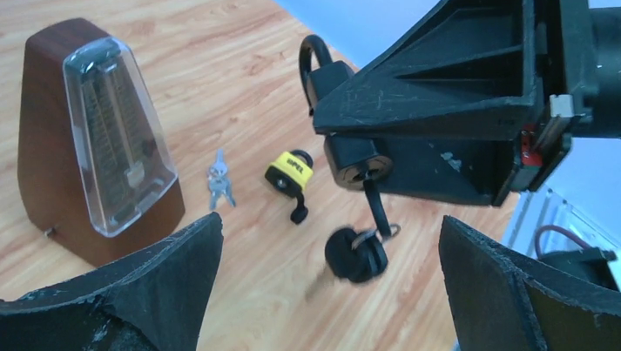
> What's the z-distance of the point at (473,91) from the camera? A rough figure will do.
Estimated at 0.13 metres.
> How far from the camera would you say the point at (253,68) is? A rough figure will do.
The point at (253,68) sits about 0.56 metres away.
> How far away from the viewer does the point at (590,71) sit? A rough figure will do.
Roughly 0.12 metres from the viewpoint.
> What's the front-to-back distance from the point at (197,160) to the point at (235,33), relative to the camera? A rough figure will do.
Around 0.16 metres deeper.
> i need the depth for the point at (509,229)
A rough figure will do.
The camera is 0.53 metres from the point at (509,229).
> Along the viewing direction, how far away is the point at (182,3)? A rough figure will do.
I'd say 0.60 metres.
